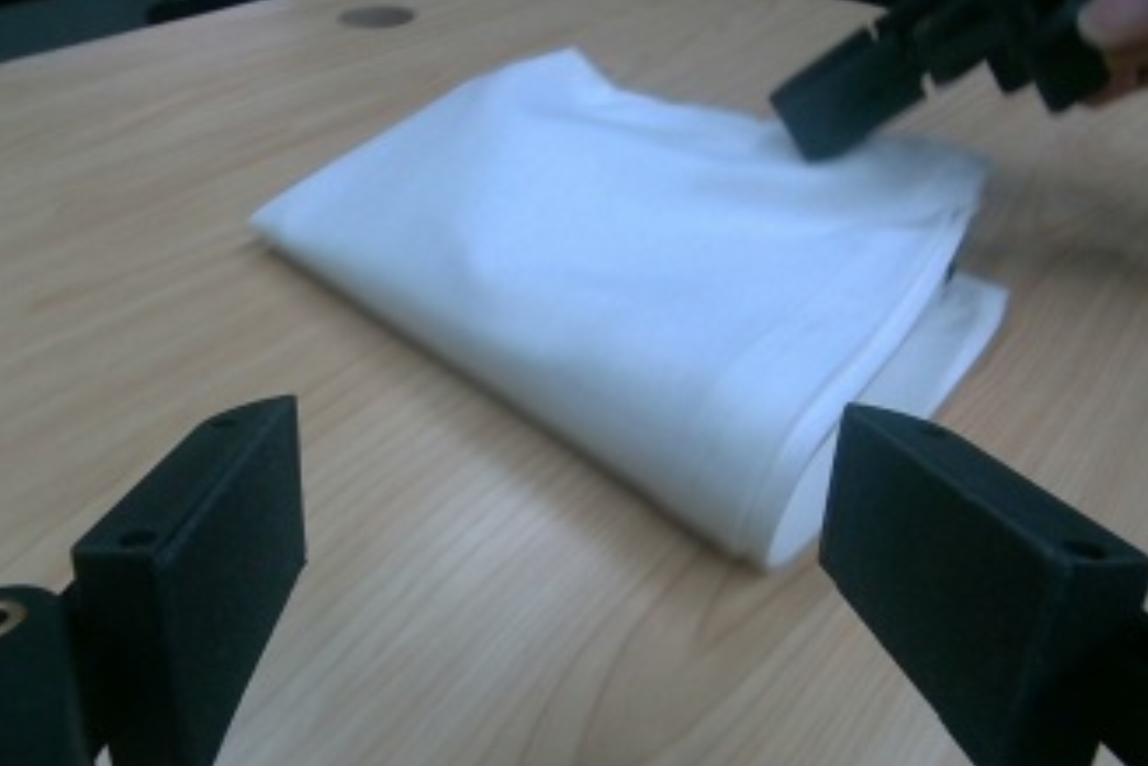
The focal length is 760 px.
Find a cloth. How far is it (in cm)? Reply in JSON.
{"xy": [624, 264], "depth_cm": 22.3}
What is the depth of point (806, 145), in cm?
25.6
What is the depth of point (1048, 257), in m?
0.274
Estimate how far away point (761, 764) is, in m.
0.142
